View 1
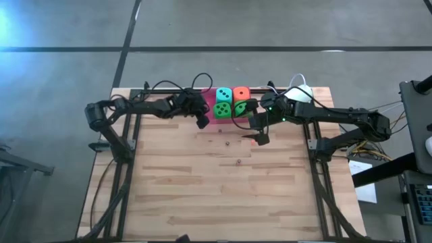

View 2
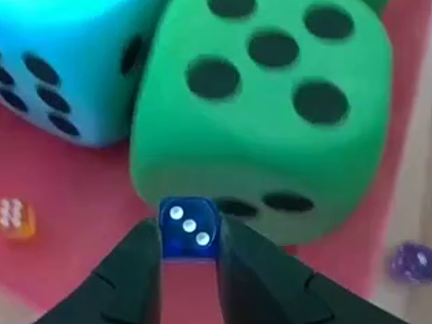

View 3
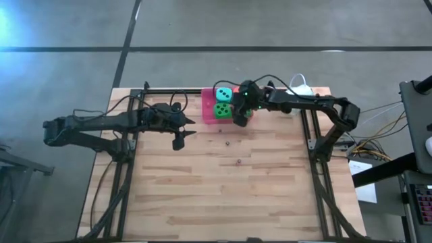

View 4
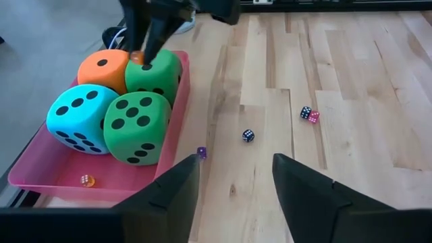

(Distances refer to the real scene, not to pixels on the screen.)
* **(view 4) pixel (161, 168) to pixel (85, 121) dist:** 121 millimeters.
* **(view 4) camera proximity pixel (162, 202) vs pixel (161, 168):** Pixel (162, 202).
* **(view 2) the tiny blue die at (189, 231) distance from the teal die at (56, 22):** 87 millimeters.
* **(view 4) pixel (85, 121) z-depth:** 284 millimeters.
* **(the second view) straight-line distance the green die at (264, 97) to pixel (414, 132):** 131 millimeters.
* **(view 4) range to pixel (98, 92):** 312 millimeters.
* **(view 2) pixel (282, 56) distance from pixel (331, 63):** 15 millimeters.
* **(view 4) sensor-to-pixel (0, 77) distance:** 1953 millimeters.
